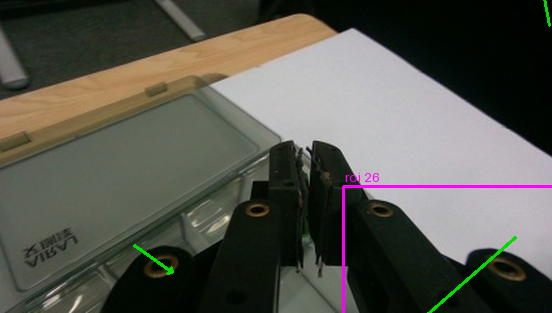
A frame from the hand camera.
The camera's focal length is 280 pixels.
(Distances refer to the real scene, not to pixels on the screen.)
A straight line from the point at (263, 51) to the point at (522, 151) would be 35 cm long.
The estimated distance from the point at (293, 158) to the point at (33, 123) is 28 cm.
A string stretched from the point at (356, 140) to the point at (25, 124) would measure 31 cm.
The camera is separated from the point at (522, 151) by 33 cm.
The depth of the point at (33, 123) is 26 cm.
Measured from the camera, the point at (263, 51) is 39 cm away.
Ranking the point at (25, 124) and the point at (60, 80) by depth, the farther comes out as the point at (60, 80).
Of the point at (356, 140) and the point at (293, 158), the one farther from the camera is the point at (356, 140).
